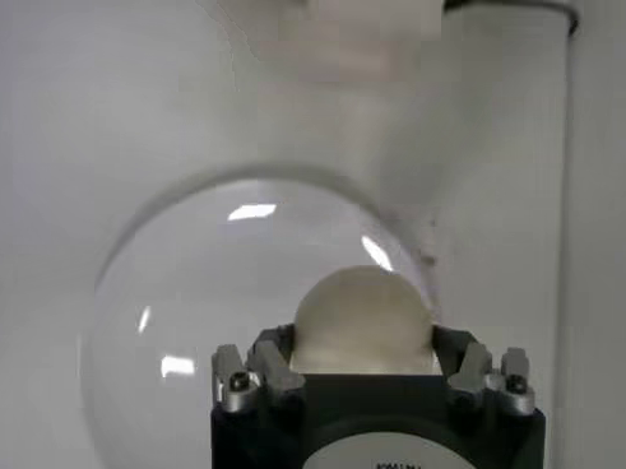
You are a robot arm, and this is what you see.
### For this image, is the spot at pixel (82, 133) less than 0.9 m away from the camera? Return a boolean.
True

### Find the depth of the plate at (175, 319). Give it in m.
0.383

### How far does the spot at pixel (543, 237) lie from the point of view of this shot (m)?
0.440

